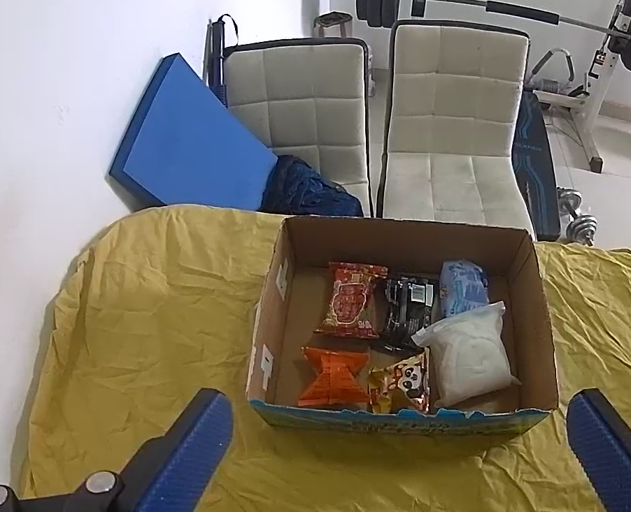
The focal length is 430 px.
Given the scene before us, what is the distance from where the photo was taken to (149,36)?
2.346 feet

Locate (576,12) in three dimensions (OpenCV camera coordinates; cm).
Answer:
(124.0, -126.1, 160.5)

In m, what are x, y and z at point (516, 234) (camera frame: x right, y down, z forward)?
(0.259, -0.030, 0.515)

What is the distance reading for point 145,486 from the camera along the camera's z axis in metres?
0.077

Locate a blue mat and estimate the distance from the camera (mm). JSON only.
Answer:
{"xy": [184, 158], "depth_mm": 813}

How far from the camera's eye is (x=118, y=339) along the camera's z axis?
0.573m

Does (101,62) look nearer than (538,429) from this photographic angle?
No

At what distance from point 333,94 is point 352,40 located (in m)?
0.144

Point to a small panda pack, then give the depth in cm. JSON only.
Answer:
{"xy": [403, 387], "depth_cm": 45.6}

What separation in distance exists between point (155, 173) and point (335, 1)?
5.601 feet

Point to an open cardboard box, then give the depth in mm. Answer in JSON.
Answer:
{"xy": [542, 345], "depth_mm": 436}

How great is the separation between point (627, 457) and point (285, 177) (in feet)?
3.423

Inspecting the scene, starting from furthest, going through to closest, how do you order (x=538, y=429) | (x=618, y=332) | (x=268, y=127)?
1. (x=268, y=127)
2. (x=618, y=332)
3. (x=538, y=429)

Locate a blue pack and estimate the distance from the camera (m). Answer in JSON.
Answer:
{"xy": [462, 284], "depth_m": 0.539}

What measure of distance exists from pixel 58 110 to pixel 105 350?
36.2 centimetres

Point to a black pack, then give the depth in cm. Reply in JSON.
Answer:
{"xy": [409, 302], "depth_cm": 55.9}

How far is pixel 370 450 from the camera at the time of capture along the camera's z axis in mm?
471

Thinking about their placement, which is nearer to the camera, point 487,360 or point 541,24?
point 487,360

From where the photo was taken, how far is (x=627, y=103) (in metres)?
1.931

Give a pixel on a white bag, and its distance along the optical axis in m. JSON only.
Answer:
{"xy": [470, 356], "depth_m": 0.461}

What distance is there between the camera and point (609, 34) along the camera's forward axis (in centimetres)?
144.8

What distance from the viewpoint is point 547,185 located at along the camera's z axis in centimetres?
150.9

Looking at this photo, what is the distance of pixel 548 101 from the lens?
1.984m
